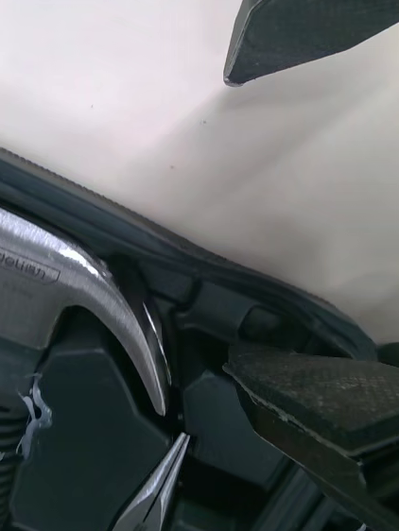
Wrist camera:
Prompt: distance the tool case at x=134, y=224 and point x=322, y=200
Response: 6.0 cm

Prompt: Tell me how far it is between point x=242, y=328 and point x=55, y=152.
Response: 8.2 cm

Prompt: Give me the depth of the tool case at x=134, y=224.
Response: 10.8 cm

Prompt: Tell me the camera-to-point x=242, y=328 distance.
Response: 11.7 cm

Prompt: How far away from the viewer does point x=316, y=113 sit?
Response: 11.1 cm

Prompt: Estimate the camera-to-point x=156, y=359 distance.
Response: 11.4 cm

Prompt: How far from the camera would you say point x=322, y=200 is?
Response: 11.7 cm

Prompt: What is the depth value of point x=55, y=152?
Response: 11.8 cm

